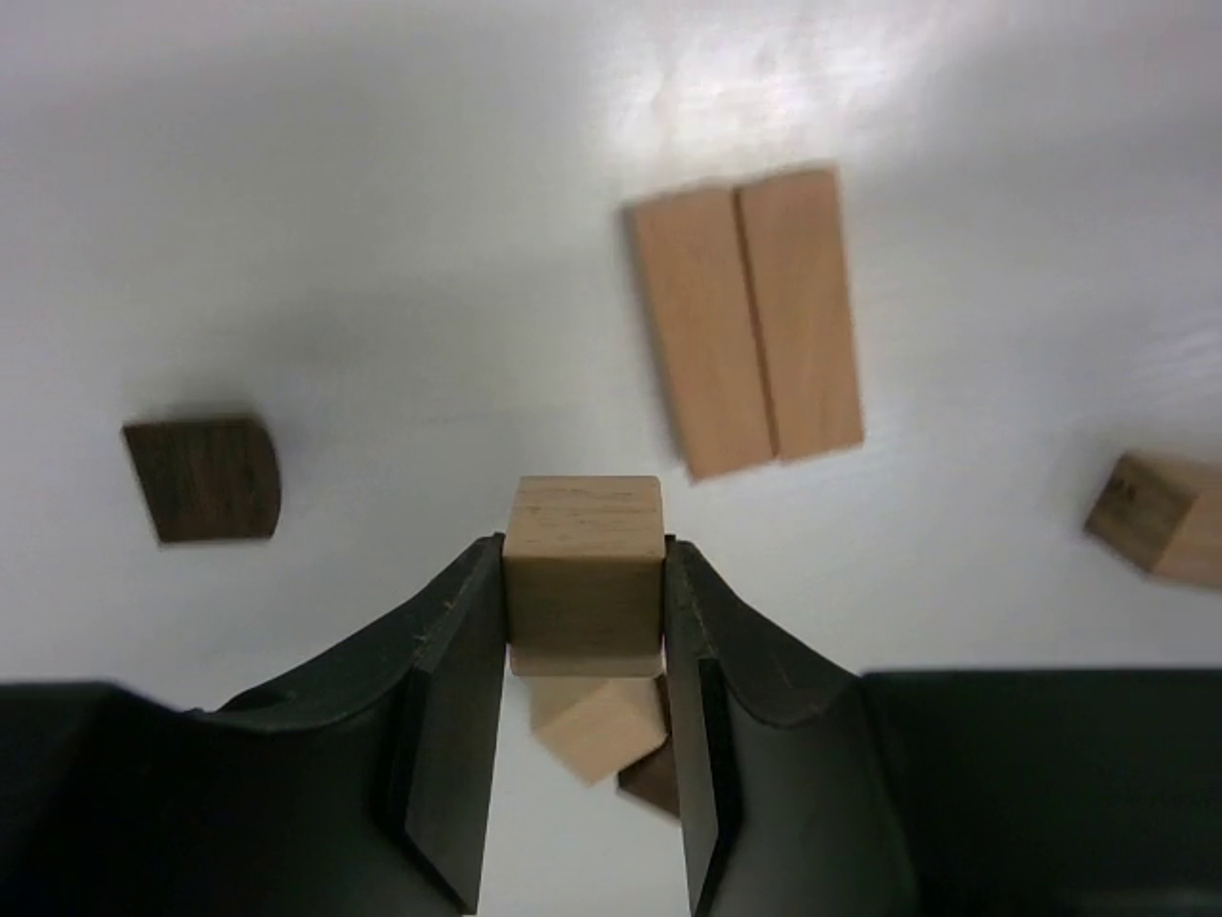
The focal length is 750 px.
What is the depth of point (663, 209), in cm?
17.9
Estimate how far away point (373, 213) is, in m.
0.18
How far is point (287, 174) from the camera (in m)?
0.18
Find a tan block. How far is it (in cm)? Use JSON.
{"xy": [602, 726], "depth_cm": 21.8}
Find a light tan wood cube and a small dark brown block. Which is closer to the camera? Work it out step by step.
Light tan wood cube: at (583, 570), depth ≈ 13.4 cm
Small dark brown block: at (205, 478), depth ≈ 19.0 cm
Comparison: 13.4 < 19.0
Closer: light tan wood cube
